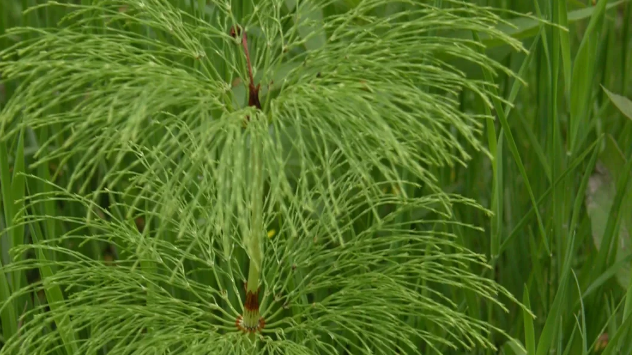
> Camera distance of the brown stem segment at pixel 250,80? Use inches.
Maybe 17.6 inches.
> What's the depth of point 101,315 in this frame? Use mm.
Depth: 475 millimeters.
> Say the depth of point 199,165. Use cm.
42.6 centimeters from the camera.
